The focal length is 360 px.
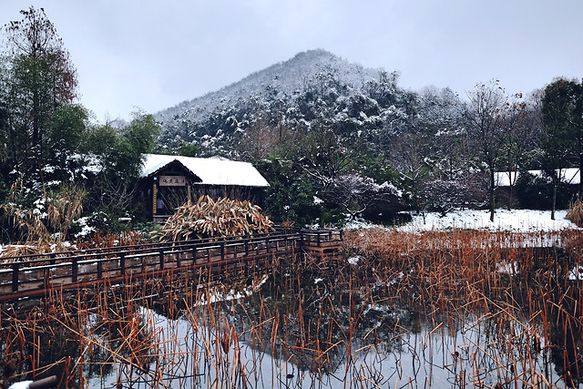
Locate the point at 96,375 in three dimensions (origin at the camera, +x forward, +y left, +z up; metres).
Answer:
(4.47, 2.45, -2.28)

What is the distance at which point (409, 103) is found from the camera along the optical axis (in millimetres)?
43750

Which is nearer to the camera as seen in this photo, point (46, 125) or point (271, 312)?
point (271, 312)

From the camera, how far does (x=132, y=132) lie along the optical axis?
16953 mm

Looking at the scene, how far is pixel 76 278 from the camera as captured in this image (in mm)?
6910

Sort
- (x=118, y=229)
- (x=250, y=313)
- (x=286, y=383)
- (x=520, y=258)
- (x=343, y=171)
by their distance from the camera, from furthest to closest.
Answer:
(x=343, y=171), (x=118, y=229), (x=520, y=258), (x=250, y=313), (x=286, y=383)

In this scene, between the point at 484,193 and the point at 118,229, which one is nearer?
the point at 118,229

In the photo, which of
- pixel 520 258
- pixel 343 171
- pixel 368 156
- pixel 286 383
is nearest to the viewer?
pixel 286 383

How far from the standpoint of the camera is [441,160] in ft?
85.5

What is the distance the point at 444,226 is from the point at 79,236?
16.3 metres

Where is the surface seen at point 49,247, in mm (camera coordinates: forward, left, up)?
(9461, 6433, -1405)

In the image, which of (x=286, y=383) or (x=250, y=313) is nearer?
(x=286, y=383)

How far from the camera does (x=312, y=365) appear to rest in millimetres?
4648

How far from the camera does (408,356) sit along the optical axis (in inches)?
197

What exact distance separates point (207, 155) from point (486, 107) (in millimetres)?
22840

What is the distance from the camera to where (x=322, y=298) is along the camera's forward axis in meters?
7.64

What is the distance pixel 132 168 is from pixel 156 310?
11.4 m

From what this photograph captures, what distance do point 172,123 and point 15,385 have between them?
48773 millimetres

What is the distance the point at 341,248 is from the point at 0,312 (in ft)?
30.3

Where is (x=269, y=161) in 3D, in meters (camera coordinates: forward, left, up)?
(21.31, 1.34, 1.96)

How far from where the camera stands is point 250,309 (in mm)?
6941

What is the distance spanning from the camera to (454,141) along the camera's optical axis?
2947 cm

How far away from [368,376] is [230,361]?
1820mm
